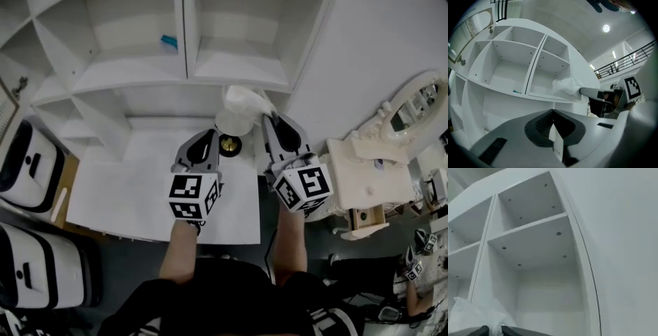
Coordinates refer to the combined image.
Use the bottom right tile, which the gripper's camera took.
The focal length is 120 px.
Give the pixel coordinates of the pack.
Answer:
(472, 310)

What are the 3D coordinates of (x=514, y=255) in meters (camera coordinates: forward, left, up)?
(0.449, 0.139, -0.010)

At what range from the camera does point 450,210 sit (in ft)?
5.617

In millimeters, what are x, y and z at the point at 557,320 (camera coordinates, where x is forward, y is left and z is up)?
(419, -32, -237)

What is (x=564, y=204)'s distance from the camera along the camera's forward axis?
36.3 centimetres

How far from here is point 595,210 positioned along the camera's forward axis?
66.5 cm

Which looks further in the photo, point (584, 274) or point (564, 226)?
point (564, 226)

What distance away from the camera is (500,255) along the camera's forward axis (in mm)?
429

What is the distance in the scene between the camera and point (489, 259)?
1.168 ft

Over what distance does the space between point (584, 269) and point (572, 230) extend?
4.03 inches

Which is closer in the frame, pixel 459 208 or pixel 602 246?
pixel 602 246

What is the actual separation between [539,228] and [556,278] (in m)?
0.233

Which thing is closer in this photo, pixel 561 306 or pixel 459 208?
pixel 561 306

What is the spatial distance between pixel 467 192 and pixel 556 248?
234.2 cm

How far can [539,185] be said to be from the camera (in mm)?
557

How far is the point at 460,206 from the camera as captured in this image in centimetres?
151.4

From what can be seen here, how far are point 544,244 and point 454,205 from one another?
7.963ft

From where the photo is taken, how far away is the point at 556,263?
52.4 centimetres
